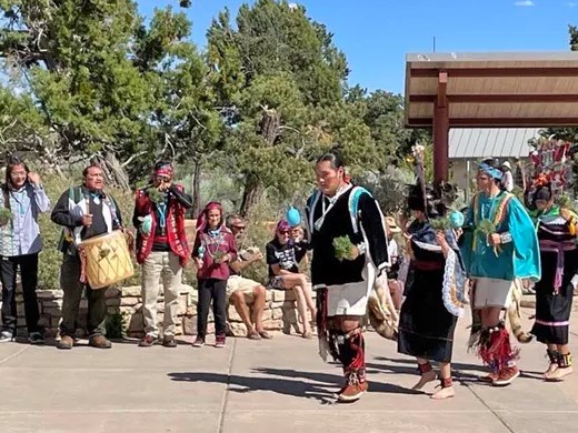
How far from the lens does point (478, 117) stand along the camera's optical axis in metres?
13.7

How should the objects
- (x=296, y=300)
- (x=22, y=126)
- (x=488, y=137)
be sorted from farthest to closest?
(x=488, y=137)
(x=22, y=126)
(x=296, y=300)

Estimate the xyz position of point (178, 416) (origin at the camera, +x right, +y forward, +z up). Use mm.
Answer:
(-732, 5580, -1327)

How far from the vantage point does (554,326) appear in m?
7.00

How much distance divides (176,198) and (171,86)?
13004 mm

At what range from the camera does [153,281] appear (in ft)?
27.7

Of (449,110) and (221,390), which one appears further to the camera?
(449,110)

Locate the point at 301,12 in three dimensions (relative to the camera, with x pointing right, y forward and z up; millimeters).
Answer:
(686, 45151, 10939)

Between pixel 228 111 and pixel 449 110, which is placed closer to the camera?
pixel 449 110

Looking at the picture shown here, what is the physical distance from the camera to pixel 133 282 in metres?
9.85

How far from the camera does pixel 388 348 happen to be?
876cm

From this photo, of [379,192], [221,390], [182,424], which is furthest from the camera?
[379,192]

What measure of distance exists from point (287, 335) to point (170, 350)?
1660mm

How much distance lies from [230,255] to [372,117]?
3942cm

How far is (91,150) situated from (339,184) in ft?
45.4

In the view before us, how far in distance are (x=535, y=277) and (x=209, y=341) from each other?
3713 millimetres

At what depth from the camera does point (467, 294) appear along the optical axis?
651 cm

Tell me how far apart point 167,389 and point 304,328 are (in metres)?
3.17

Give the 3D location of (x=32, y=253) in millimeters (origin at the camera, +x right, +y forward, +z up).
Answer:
(-2543, 8394, -370)

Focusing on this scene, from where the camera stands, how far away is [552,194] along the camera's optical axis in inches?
278

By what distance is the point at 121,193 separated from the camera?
12973mm

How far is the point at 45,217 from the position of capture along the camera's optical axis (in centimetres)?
1044

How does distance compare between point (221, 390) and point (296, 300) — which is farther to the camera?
point (296, 300)
